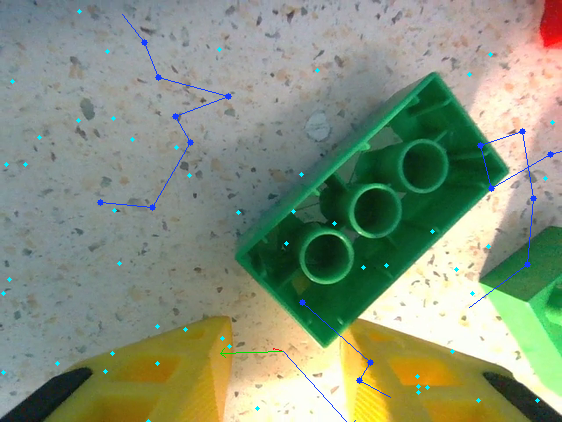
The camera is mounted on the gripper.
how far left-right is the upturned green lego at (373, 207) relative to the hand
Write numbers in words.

Two centimetres to the right.

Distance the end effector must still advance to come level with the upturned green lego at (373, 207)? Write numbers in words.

One centimetre.

